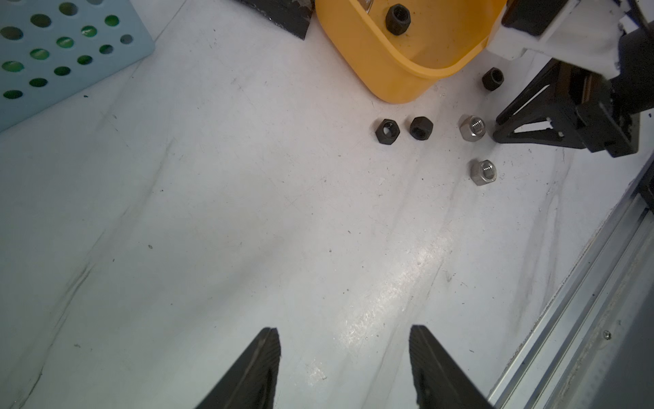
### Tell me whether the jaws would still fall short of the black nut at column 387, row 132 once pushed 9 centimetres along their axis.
Yep.

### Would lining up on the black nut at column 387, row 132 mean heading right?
Yep.

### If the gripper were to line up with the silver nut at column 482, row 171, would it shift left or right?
Right.

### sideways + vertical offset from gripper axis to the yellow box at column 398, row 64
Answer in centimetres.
4.9 centimetres to the right and 9.8 centimetres up.

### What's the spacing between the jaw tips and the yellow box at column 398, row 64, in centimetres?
~17.9 centimetres.

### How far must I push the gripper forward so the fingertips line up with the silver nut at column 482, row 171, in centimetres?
~17.6 centimetres.

